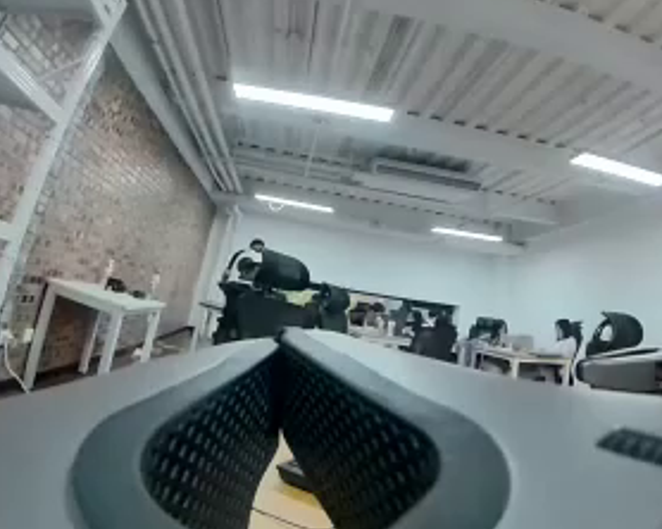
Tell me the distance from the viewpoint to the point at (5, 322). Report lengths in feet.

5.2

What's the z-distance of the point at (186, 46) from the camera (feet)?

6.5

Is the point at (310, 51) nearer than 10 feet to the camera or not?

yes

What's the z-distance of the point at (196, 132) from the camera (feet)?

10.9

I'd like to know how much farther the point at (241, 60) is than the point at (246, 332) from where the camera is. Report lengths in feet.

4.3

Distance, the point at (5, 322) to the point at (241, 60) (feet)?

8.8

